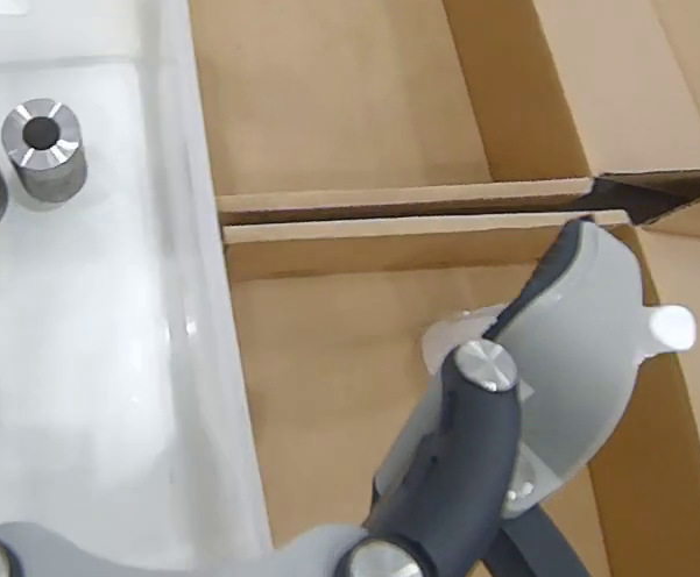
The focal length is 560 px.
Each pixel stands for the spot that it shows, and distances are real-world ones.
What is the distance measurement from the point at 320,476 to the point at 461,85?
25.8cm

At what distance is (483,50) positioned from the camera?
36.3 centimetres

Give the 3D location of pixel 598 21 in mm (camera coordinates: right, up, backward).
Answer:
(161, 172, -379)

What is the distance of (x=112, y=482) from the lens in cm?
26.9

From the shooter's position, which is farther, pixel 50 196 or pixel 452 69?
pixel 452 69

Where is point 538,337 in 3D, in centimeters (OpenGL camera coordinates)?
(2.9, -0.7, -9.9)

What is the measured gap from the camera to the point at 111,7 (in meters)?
0.258

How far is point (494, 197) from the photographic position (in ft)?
0.954

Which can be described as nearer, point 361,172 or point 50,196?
point 50,196

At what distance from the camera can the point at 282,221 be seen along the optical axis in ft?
0.852

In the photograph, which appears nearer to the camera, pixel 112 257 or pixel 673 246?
pixel 112 257

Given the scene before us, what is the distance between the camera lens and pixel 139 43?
11.52 inches

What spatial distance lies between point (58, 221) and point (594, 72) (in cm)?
32.3

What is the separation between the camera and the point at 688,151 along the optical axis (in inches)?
16.48

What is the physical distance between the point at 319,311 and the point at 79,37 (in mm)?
205

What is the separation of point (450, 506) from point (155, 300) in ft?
0.792

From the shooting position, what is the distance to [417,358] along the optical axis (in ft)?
1.090
